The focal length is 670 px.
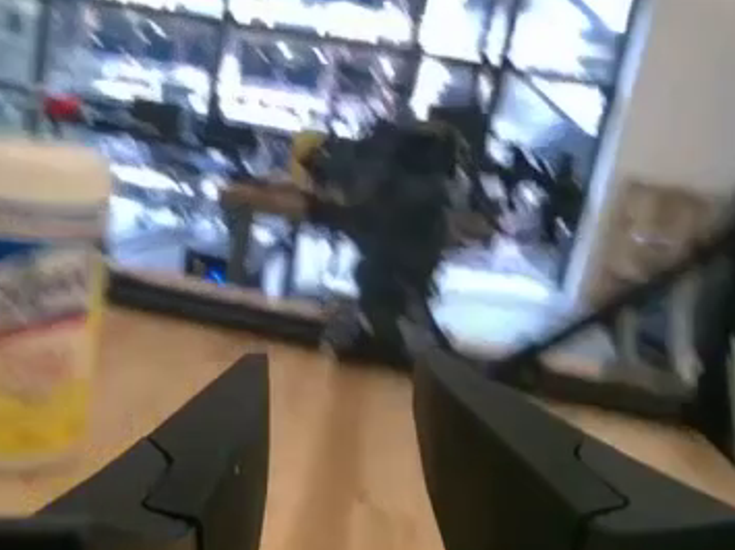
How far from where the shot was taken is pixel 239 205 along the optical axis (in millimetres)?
2035

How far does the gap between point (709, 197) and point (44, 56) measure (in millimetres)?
4603

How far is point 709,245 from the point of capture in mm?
734

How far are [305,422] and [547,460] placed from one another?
53.1cm

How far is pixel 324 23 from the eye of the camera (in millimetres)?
4442

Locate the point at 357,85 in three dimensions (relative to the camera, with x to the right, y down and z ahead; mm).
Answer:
(-82, -1276, 4511)

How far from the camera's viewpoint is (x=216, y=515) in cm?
6.0

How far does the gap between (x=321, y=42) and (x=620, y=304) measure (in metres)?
4.077

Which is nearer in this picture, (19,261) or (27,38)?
(19,261)

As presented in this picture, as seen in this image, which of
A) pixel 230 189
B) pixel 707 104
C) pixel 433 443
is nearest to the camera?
pixel 433 443

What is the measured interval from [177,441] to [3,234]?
36.3 centimetres

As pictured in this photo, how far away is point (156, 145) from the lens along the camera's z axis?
4.407 m

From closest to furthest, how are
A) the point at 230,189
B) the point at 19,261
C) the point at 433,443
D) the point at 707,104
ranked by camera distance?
1. the point at 433,443
2. the point at 19,261
3. the point at 230,189
4. the point at 707,104

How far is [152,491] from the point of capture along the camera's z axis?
0.060m

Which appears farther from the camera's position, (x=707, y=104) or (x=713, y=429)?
(x=707, y=104)

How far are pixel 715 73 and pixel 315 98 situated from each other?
2462 millimetres

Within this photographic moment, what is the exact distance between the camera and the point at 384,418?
631mm

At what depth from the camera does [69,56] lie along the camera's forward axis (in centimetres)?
453.8

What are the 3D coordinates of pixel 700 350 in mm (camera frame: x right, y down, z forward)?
(356, 81, 770)

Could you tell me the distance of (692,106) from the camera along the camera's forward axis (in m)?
4.344

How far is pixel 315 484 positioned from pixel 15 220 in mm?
278

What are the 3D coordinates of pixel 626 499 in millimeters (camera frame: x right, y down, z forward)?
(23, 20, 64)

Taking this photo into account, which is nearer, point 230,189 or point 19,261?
point 19,261
